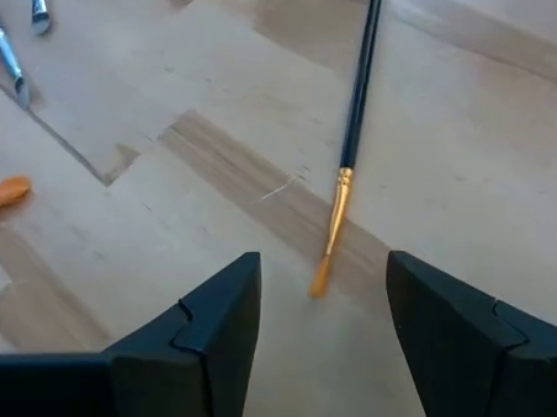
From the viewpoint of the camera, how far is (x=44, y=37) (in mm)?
190

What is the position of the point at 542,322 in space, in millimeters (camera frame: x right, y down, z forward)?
(44, 19, 65)

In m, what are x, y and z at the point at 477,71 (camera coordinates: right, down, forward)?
(0.073, -0.050, 0.143)

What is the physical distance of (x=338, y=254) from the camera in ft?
0.411

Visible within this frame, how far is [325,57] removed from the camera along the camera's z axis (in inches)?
6.20

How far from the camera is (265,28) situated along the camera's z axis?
16.9 centimetres

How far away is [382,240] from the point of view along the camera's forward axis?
0.125m

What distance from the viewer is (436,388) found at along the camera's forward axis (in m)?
0.079

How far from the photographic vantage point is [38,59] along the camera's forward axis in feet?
0.607

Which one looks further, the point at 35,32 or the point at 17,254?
the point at 35,32

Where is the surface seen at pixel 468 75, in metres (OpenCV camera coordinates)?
(0.070, -0.049, 0.143)

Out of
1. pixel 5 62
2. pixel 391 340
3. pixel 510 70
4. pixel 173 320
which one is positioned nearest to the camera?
pixel 173 320

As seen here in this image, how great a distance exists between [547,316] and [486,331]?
6.2 centimetres

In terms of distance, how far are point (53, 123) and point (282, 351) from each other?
13.1 centimetres

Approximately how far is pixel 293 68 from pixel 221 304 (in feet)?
0.367

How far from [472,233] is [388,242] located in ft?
0.084

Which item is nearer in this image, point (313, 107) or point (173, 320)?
point (173, 320)

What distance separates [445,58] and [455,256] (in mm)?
77

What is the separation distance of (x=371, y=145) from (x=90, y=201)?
0.338ft

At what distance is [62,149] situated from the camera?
161 mm

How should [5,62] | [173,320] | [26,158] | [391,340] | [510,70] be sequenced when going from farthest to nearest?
1. [5,62]
2. [26,158]
3. [510,70]
4. [391,340]
5. [173,320]

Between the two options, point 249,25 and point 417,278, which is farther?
point 249,25

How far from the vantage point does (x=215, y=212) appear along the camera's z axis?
13.8 cm
